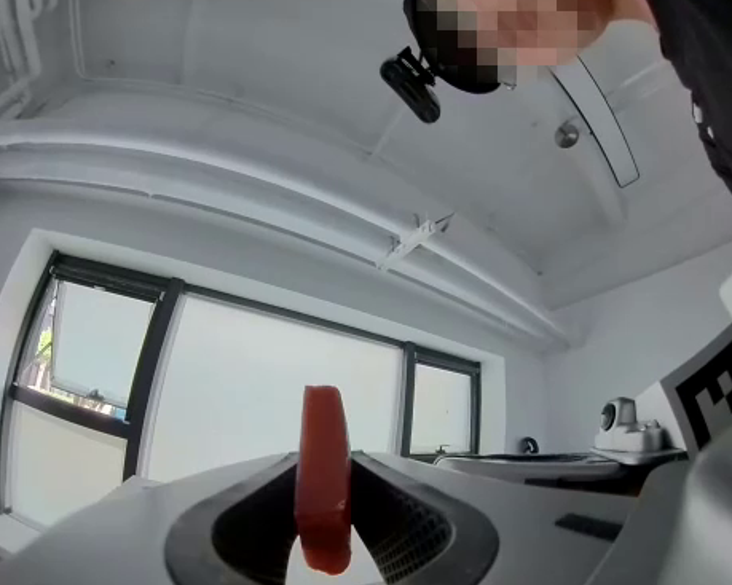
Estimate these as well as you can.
- deeper object, pixel (404, 335) vs pixel (182, 472): Pixel (404, 335)
- sensor-to-pixel (158, 215) distance: 0.96m
- pixel (289, 397) depth: 1.27m
